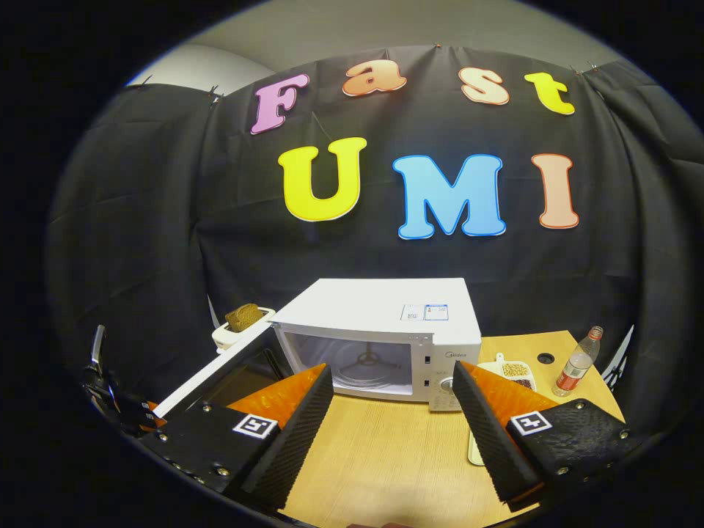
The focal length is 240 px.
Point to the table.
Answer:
(391, 461)

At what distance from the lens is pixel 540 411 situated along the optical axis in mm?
55

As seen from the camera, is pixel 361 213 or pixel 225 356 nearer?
pixel 225 356

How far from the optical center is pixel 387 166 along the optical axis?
0.67m

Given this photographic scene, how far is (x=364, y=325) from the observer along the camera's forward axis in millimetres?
402

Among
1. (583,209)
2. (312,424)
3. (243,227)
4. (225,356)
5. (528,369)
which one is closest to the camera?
(312,424)

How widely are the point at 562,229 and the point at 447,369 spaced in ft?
2.16

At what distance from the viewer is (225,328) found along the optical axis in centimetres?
57.8

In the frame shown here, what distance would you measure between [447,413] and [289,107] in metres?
1.18

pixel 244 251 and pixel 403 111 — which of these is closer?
pixel 403 111

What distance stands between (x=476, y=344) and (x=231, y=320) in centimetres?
58.3

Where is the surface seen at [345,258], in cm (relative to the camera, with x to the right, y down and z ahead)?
(-2.4, -2.1, 78.1)

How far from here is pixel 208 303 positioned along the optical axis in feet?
2.70

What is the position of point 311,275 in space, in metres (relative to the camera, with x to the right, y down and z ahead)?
(-0.146, 0.045, 0.830)

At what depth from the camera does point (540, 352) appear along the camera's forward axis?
46.0 centimetres

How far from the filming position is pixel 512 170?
1.816 feet

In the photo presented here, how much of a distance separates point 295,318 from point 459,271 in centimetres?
52.3

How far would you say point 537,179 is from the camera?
52.9 centimetres
